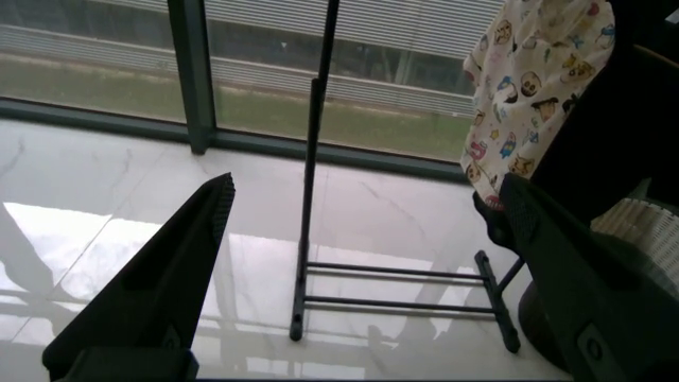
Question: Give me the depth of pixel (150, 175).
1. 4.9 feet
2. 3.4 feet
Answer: 1

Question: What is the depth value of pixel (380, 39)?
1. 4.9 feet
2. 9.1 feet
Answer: 1

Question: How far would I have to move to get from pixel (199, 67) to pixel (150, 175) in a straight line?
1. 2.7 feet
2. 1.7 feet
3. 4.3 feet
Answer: 2

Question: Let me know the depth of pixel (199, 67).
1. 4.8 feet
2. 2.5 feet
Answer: 1

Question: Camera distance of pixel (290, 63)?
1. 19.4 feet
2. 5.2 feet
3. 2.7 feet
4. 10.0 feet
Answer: 2

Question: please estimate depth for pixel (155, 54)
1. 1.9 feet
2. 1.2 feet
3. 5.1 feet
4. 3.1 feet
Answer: 3

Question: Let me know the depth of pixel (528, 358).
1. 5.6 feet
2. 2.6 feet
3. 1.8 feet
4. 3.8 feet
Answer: 4

